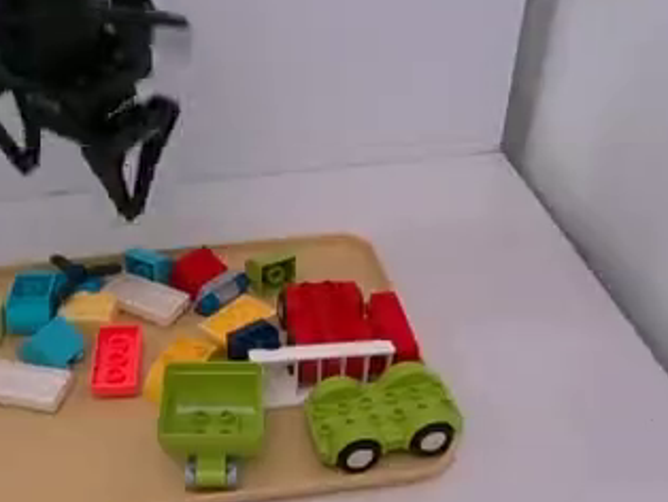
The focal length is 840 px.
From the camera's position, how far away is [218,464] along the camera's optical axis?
0.486 meters

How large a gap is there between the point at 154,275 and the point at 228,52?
0.723 ft

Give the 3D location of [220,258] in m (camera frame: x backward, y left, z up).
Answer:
(-0.696, 0.095, -0.007)

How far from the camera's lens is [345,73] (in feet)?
2.586

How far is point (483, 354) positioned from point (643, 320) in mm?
152

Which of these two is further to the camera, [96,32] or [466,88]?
[466,88]

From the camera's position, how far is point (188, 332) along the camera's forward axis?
619 millimetres

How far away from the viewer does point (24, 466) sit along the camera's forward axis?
50.6 cm

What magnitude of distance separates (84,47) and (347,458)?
0.933 ft

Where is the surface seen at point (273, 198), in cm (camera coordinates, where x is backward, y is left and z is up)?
(-78.8, 5.7, 4.7)

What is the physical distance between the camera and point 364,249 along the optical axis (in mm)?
711

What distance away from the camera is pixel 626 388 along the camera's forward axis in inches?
23.40

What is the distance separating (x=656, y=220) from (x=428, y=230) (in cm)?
18.7

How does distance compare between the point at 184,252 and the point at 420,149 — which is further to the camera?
the point at 420,149

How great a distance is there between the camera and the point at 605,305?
67.3 cm

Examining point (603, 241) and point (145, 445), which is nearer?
point (145, 445)

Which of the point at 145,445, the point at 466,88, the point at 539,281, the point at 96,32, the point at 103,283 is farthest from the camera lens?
the point at 466,88

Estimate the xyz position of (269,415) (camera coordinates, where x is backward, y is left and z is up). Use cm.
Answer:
(-55.2, 4.4, -11.1)

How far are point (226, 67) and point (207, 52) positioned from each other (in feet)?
0.071

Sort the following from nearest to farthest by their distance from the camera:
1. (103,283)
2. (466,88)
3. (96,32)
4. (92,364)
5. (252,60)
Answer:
1. (96,32)
2. (92,364)
3. (103,283)
4. (252,60)
5. (466,88)

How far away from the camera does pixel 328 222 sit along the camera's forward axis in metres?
0.760

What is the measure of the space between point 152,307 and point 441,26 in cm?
37.0

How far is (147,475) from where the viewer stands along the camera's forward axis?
50.6 cm
